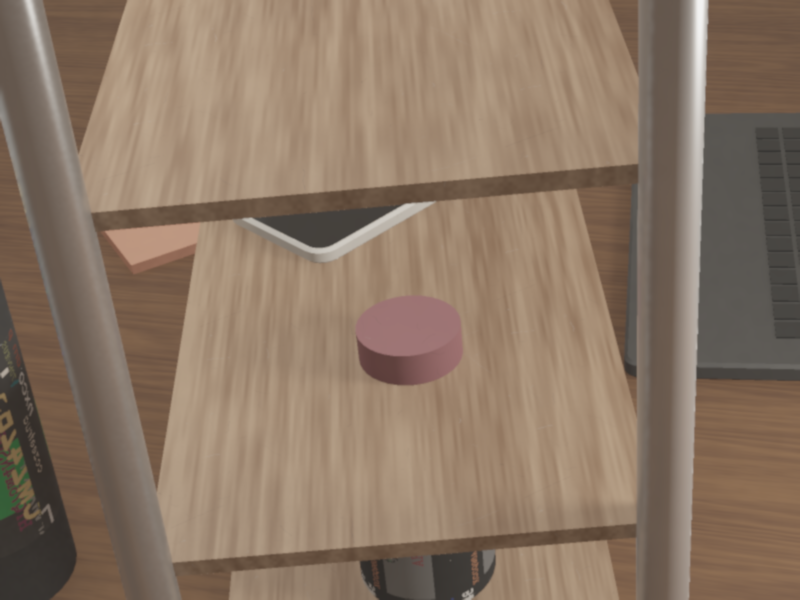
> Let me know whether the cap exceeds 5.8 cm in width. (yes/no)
No
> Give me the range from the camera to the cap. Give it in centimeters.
62.2
